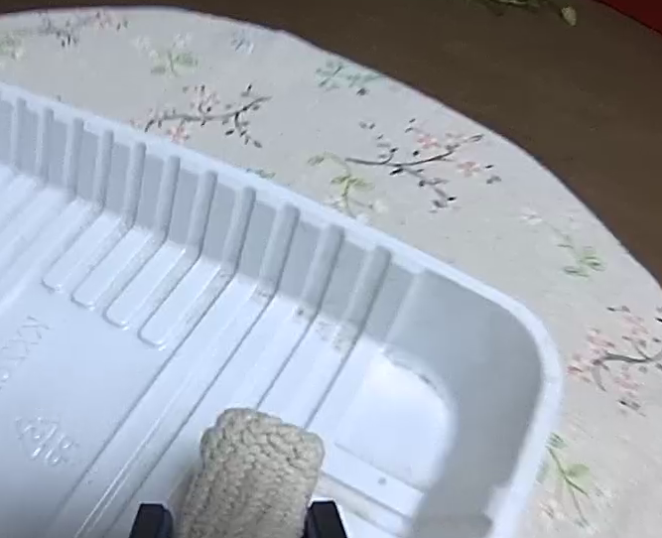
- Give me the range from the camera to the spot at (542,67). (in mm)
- It's 1202 millimetres away.
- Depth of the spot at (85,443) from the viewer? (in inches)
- The camera is 6.5 inches from the spot at (85,443).
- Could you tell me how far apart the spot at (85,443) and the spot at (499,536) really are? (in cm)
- approx 12.0 centimetres
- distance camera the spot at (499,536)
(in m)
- It's 0.134 metres away.
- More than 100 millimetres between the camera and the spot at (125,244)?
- yes
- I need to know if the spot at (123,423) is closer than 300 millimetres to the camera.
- yes
